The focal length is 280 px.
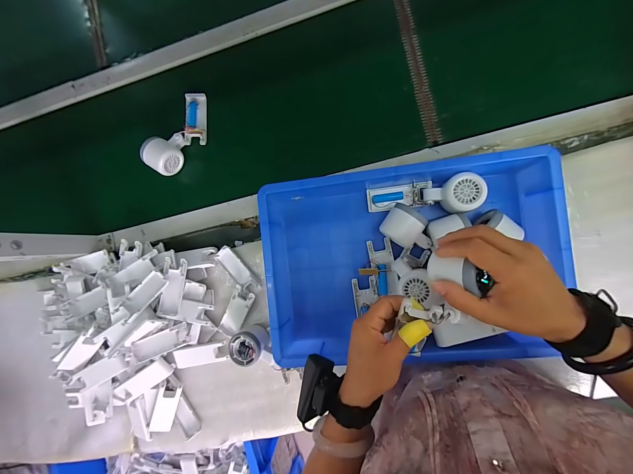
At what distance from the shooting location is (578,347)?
243 mm

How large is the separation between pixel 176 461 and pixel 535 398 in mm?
811

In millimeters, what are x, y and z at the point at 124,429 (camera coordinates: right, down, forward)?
(-407, 410, 580)

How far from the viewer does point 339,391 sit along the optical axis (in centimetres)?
31.1

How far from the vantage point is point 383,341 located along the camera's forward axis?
29.8 cm

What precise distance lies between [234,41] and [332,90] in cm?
21.1

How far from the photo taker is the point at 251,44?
0.542m

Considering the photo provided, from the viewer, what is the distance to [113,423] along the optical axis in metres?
0.574

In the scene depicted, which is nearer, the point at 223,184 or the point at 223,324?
the point at 223,324

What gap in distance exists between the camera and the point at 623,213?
413 millimetres

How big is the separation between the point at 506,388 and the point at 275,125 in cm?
57.5

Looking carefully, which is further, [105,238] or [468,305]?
[105,238]

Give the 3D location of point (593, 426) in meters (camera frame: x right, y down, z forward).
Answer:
(0.217, 0.149, 0.214)

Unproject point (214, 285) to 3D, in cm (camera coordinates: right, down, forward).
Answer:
(-19.7, 9.5, 53.2)

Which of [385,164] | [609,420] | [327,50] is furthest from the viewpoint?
[327,50]

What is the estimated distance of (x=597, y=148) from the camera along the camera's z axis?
42.6 cm

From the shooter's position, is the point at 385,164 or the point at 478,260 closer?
the point at 478,260

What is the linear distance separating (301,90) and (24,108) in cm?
62.0

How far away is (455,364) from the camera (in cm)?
39.6

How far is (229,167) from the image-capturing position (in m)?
0.597

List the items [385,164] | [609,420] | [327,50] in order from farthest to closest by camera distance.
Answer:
[327,50] > [385,164] > [609,420]

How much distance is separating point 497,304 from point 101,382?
2.082ft

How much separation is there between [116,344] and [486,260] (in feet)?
1.900
